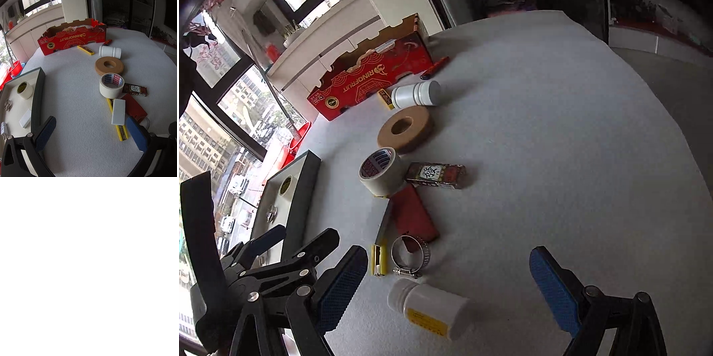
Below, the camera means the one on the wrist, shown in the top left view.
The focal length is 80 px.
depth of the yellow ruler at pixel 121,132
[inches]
5.1 in

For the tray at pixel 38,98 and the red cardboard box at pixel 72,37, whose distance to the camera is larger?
the red cardboard box

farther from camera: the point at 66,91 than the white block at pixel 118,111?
yes

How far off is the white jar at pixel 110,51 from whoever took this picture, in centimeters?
23.2 cm

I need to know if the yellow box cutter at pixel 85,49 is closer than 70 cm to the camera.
yes

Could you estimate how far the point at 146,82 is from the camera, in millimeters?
194 mm

